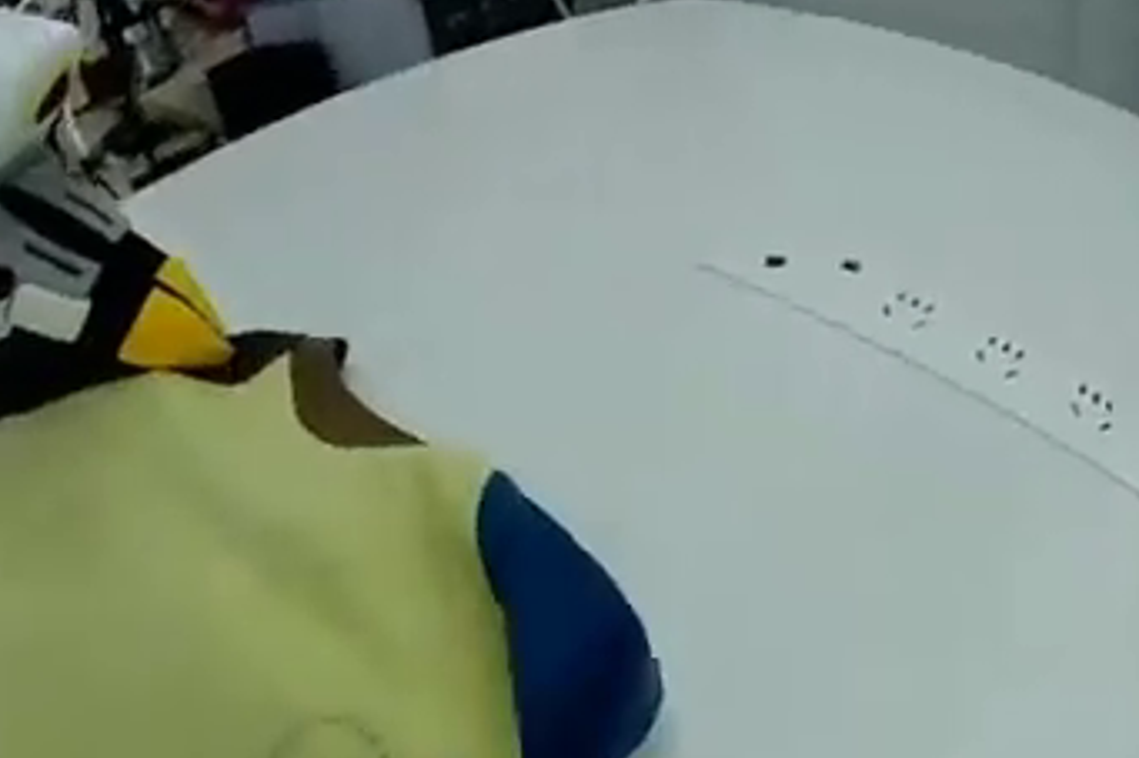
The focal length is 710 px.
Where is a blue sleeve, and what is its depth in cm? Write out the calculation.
Pixel: (579, 646)
Endpoints: (509, 647), (640, 622)
Span in the image = √((640 − 509)² + (647 − 622)²) = 133 px
Physical span ≈ 2.8 cm
Distance from the camera = focal length × physical span ÷ span in the image = 710 × 2.8 ÷ 133 = 14.9 cm
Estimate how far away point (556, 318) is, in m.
0.267
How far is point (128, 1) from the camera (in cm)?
215.8
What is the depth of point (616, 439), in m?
0.218
